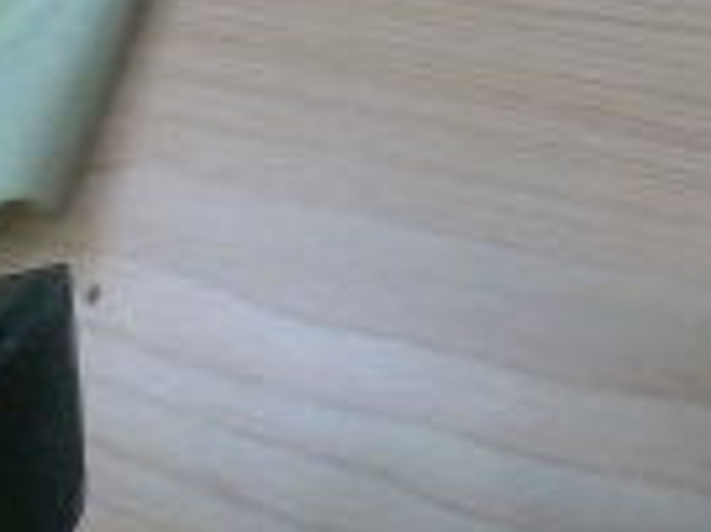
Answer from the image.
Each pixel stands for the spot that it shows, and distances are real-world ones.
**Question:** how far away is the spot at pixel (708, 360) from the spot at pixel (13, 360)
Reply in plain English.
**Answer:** approx 3.9 inches

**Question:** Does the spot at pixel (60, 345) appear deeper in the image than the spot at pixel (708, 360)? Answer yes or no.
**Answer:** No

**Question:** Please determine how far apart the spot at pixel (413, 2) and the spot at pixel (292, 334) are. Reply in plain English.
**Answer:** About 2.6 inches, straight-line.

